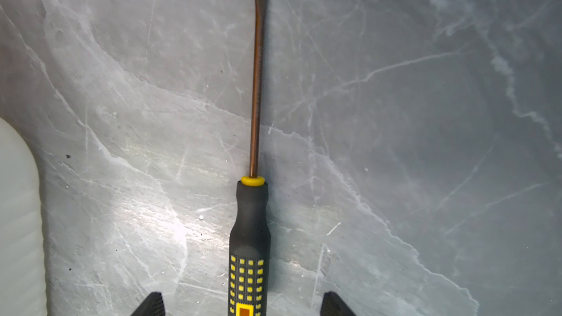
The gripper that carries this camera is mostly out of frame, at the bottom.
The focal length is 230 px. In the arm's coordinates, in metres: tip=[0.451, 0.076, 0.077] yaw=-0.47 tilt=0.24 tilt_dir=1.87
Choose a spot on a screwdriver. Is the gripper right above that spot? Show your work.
Screwdriver: at (251, 234)
Going straight down, the gripper lands at: (257, 246)
Offset right in the image ~ -0.004 m
Offset up in the image ~ 0.006 m
Image right, in the arm's axes = (cos(yaw), sin(yaw)) = (cos(-0.47), sin(-0.47)) = (0.892, -0.453)
Image up, in the arm's axes = (-sin(yaw), cos(yaw)) = (0.453, 0.892)
Move = offset right * image right + offset up * image up = -0.004 * (0.892, -0.453) + 0.006 * (0.453, 0.892) = (-0.001, 0.007) m
Goal = tip + move = (0.451, 0.076) + (-0.001, 0.007) = (0.450, 0.083) m
Distance to move = sqrt((-0.001)**2 + 0.007**2) = 0.007 m
Lined up (within 0.02 m)? 0.007 < 0.02, so yes
